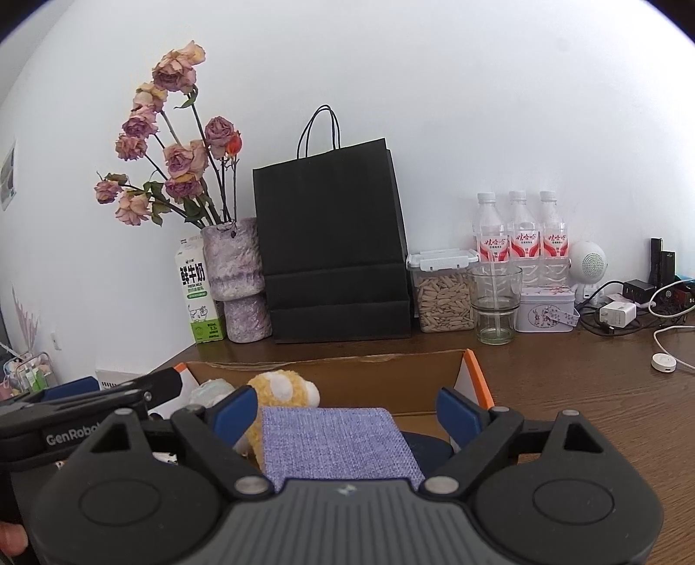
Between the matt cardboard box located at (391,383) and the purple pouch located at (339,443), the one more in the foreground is the purple pouch.
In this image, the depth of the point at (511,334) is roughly 44.6 centimeters.
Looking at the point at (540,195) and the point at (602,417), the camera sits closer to the point at (602,417).
